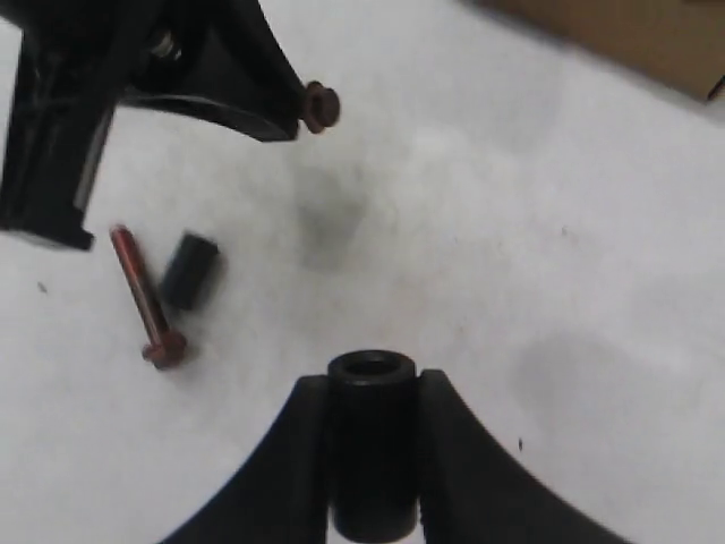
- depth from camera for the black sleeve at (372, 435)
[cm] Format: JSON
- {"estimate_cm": 10.4}
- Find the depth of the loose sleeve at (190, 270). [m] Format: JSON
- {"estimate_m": 0.232}
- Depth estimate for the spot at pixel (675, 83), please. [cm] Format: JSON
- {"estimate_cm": 23.9}
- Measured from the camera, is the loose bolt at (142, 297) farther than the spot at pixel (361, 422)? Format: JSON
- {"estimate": true}
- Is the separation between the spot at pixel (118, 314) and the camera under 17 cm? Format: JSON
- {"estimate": false}
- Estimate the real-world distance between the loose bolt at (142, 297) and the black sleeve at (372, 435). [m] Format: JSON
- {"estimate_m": 0.159}
